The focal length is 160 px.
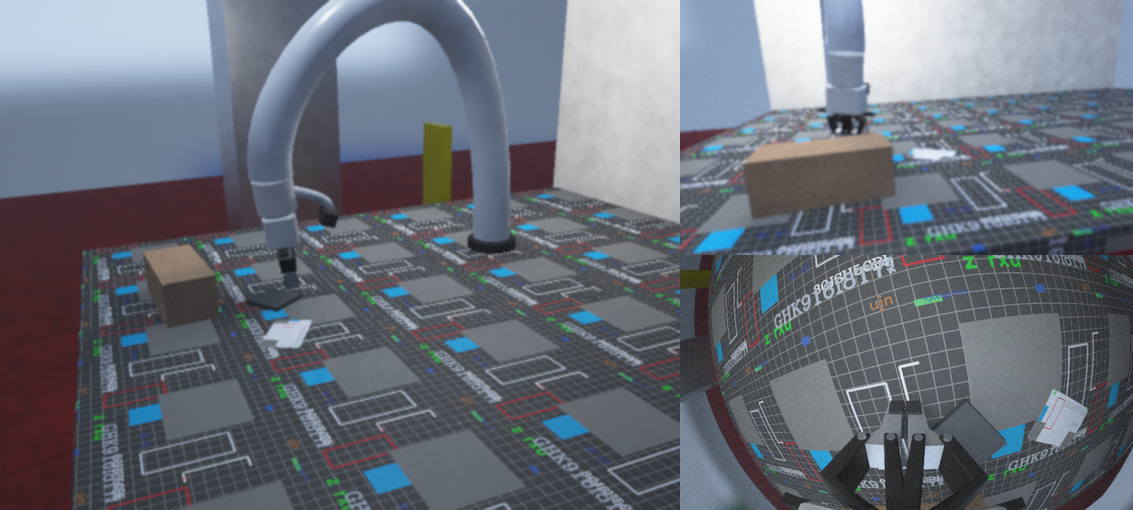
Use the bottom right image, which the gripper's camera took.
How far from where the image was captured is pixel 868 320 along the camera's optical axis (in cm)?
10.8

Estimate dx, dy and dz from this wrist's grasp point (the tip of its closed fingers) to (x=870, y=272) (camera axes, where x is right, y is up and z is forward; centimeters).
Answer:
(-2.5, 10.4, -2.2)

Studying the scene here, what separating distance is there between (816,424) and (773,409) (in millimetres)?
73

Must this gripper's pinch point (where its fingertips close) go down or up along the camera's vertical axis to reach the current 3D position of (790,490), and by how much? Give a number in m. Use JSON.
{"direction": "down", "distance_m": 0.199}

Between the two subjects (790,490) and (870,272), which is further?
(790,490)

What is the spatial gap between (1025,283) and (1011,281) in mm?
13

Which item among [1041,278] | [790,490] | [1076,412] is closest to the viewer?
[1041,278]

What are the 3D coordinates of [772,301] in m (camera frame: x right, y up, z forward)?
(-0.136, 0.082, 0.111)

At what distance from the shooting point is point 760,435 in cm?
17.7

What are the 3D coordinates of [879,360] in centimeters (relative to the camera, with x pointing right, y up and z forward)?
(-1.9, 1.6, 11.6)

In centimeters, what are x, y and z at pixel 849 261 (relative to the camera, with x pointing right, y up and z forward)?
(-4.3, 9.3, 9.5)

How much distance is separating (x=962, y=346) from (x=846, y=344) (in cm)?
8.5

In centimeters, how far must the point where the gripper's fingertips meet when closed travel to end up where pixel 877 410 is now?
2.5

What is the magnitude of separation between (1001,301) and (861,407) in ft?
0.448

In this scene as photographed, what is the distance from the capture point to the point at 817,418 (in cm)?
14.1

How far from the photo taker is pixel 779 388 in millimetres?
139

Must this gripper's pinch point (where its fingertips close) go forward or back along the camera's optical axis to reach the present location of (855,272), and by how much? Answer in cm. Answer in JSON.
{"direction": "back", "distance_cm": 2.1}

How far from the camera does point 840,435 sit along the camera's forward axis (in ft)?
0.470

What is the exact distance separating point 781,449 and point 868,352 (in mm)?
206

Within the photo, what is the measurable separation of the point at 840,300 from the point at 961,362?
0.333 ft

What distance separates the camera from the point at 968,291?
9.3 centimetres

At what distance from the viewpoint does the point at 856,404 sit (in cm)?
12.9

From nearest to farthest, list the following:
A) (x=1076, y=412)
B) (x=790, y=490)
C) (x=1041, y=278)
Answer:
(x=1041, y=278) → (x=1076, y=412) → (x=790, y=490)

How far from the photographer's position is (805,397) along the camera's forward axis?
13.6cm

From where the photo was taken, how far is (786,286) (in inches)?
4.13

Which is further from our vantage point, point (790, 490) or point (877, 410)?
point (790, 490)
